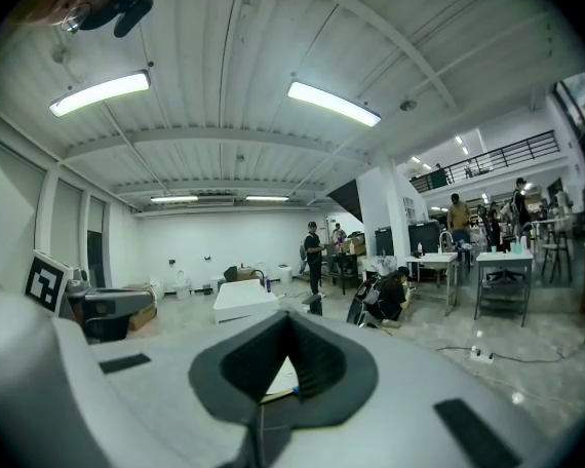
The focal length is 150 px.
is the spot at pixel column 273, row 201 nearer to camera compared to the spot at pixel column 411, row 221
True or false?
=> False
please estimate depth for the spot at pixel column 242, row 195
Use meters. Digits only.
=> 4.36
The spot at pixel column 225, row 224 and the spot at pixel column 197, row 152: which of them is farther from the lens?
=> spot at pixel column 225, row 224
